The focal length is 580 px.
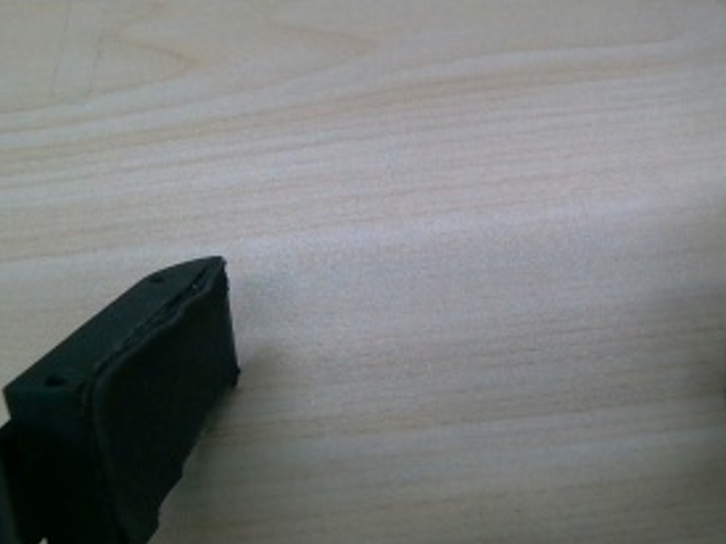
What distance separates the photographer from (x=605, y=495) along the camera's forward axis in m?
0.090

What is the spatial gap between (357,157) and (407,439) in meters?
0.060

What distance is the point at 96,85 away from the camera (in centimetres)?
14.2

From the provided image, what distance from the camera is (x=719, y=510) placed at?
86 mm

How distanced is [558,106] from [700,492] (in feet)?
0.271

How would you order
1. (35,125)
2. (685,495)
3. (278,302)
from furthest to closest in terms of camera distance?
1. (35,125)
2. (278,302)
3. (685,495)

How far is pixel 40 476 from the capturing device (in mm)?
67

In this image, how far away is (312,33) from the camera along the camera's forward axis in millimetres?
142

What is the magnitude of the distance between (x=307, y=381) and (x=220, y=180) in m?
0.049

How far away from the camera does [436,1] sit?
0.143 metres

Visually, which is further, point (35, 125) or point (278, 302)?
point (35, 125)

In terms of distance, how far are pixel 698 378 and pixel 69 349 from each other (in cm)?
9.7

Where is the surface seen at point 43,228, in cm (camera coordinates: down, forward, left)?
(-0.9, 12.6, 6.5)

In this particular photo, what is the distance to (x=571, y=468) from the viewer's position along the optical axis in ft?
0.303

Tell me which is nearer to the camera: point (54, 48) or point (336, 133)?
point (336, 133)

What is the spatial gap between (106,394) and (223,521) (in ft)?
0.134

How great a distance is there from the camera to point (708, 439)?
3.59 inches

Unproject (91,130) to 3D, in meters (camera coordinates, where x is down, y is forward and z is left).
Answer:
(-0.032, 0.136, 0.061)

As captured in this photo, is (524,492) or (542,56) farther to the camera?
(542,56)

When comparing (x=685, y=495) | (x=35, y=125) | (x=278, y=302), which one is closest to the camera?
(x=685, y=495)

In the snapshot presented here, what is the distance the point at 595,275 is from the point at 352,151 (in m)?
0.057

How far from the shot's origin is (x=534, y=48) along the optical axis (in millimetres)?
132

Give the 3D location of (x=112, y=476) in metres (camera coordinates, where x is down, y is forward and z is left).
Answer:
(0.023, 0.067, 0.027)
